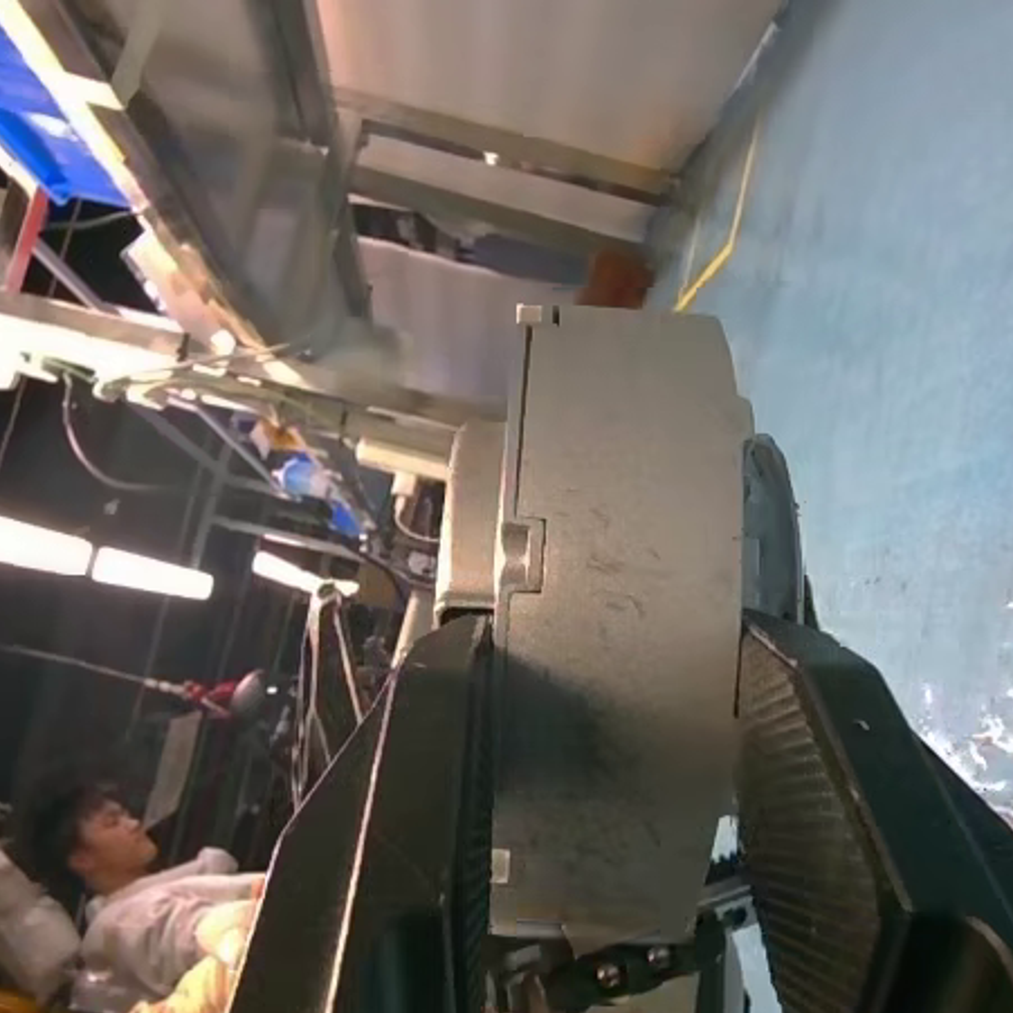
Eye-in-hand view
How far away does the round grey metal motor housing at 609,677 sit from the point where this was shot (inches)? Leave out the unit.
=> 3.6
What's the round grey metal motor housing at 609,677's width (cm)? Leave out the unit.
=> 2.5
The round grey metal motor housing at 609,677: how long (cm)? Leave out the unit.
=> 7.4
